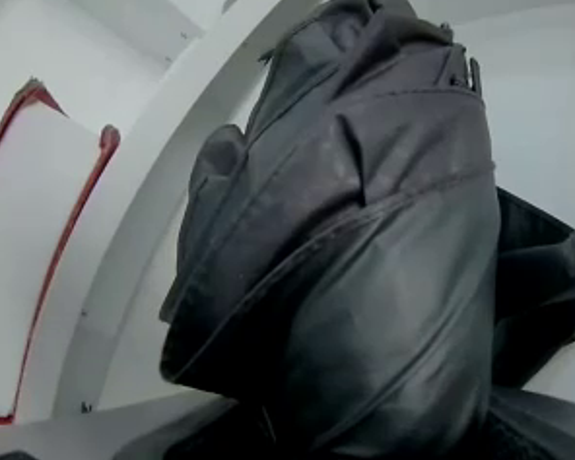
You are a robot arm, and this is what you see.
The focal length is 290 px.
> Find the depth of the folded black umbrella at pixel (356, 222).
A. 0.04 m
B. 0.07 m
B
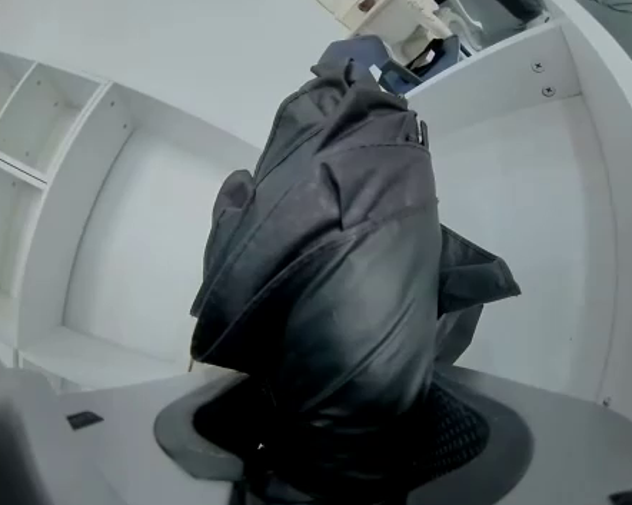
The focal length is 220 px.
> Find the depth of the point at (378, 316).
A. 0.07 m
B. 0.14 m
A
